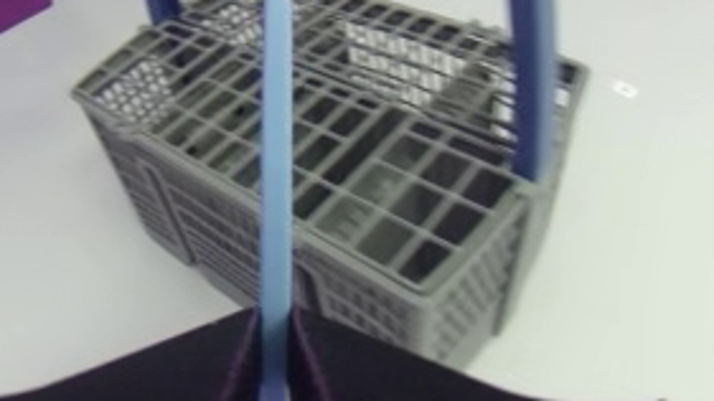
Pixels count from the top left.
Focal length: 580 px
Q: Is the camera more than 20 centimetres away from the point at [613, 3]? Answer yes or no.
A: yes
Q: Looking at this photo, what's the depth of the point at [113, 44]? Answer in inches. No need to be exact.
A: 21 inches
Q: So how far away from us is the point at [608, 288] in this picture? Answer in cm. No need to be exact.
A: 31 centimetres
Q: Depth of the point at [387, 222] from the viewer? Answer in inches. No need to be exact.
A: 8 inches
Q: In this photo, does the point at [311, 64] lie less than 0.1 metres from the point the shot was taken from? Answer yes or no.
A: no
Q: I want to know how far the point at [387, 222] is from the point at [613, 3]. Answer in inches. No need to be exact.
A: 17 inches
